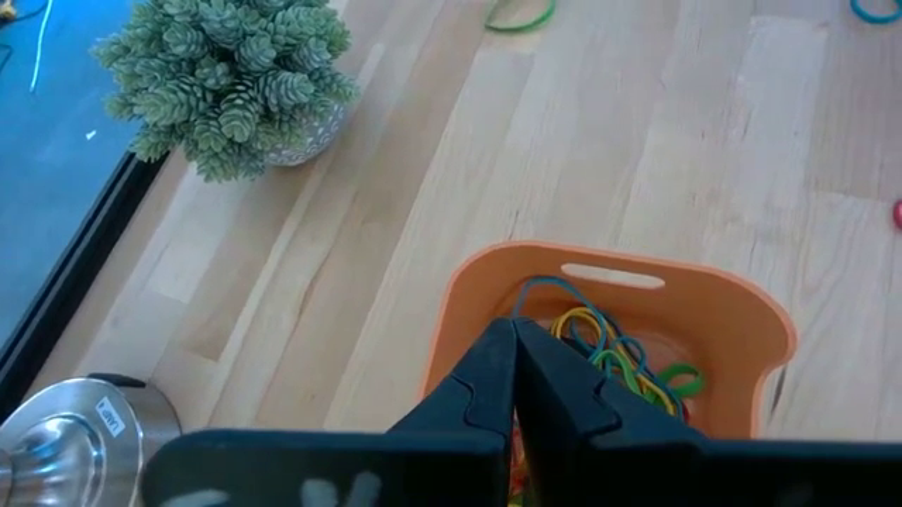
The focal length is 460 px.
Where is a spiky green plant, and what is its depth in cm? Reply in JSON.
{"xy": [230, 79], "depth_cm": 25.8}
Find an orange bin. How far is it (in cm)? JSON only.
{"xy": [706, 321], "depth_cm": 22.1}
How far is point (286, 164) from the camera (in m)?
0.35
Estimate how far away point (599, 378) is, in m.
0.07
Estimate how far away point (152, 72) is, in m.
0.25
